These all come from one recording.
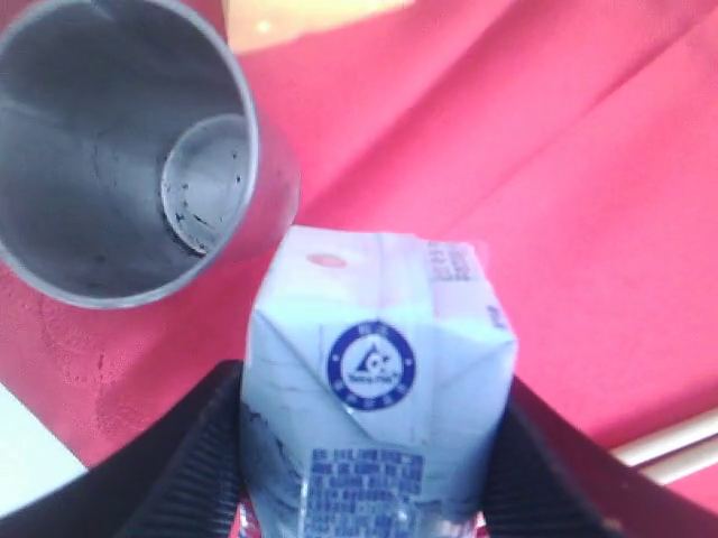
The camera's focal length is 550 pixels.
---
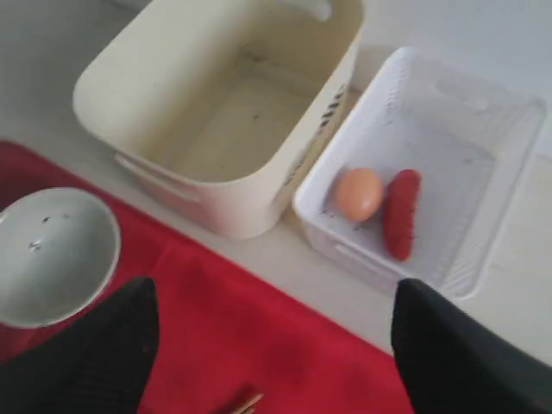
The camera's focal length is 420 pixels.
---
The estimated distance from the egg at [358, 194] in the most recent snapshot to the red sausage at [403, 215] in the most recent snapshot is 2 inches.
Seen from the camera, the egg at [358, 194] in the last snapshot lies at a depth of 16 inches.
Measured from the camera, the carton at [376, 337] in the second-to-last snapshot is 3 inches away.
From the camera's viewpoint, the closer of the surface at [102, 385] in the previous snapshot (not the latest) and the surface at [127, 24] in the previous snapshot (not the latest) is the surface at [127, 24] in the previous snapshot (not the latest).
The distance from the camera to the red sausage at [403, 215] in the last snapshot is 16 inches.
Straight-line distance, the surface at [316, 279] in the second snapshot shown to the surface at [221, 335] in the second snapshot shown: 4 inches.
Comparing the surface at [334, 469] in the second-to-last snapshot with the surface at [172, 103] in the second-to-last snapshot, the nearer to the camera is the surface at [334, 469] in the second-to-last snapshot.
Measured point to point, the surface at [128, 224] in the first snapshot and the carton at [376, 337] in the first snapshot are 6 inches apart.
